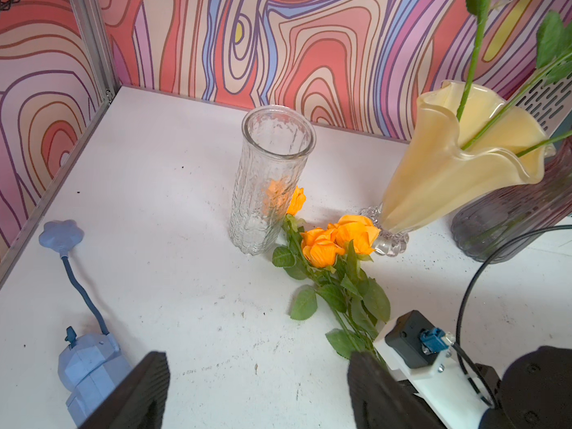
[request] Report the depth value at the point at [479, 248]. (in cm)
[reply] 49.9
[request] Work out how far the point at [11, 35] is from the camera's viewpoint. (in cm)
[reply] 31.7
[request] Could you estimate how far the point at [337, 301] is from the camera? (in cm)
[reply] 39.0
